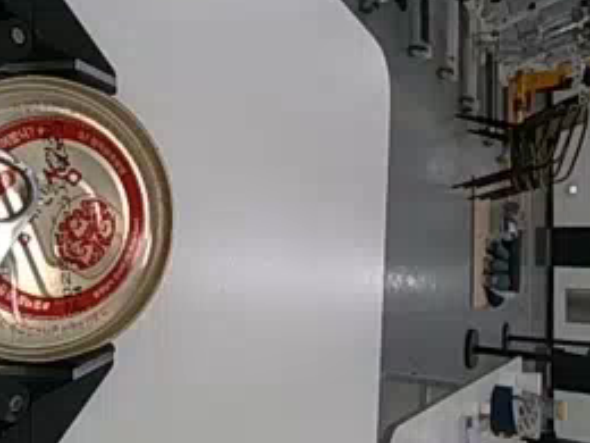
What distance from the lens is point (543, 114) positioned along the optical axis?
11.347ft

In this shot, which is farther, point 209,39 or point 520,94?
point 520,94

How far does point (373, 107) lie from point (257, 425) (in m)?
0.261

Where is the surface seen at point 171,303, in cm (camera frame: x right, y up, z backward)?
(-5.6, -3.7, -22.8)

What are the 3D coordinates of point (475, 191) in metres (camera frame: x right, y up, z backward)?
(1.572, 0.258, -4.178)

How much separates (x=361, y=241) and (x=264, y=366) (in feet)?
0.462

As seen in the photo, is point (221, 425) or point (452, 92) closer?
point (221, 425)

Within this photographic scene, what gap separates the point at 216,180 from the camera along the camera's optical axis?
257mm

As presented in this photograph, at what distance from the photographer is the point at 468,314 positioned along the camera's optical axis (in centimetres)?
402.7

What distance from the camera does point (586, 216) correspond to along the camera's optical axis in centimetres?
733.2

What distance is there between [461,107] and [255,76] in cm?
392.1

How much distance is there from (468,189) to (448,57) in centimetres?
118.6

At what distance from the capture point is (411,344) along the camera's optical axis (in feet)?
9.880

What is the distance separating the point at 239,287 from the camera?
0.876ft

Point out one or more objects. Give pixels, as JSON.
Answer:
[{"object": "can", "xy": [87, 191]}]

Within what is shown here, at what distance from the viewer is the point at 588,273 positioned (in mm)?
7315

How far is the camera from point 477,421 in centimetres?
107.2

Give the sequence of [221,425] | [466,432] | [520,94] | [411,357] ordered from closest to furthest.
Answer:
1. [221,425]
2. [466,432]
3. [411,357]
4. [520,94]
